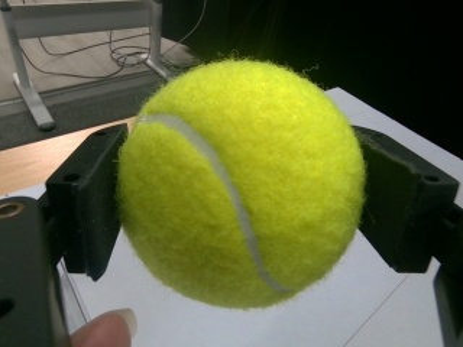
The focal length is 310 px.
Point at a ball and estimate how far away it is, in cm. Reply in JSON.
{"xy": [242, 181], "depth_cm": 7.1}
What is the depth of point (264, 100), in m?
0.074
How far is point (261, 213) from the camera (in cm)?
7.1
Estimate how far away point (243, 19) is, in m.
1.620
